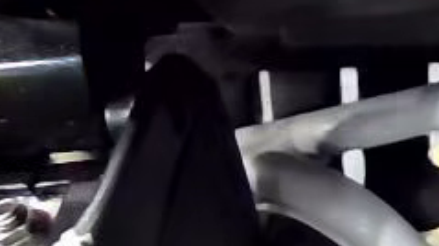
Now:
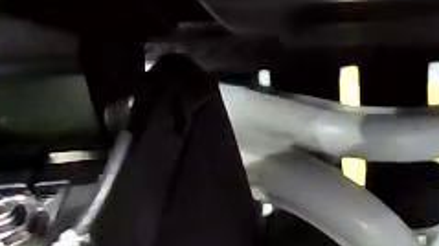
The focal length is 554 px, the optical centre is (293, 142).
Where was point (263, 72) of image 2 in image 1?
moved
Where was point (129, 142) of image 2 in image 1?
on the gripper
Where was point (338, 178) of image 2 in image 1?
moved
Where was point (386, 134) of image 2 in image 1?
moved
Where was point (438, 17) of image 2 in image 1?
on the gripper
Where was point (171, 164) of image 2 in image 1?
on the gripper
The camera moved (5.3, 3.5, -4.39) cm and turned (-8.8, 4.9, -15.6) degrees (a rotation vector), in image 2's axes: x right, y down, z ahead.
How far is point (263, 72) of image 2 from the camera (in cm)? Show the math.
Match in image 1: it moved, so can't triangulate
Depth ≈ 9.8 cm
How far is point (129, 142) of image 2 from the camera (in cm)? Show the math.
Match in image 1: it moves with the camera, so can't triangulate
Depth ≈ 5.9 cm
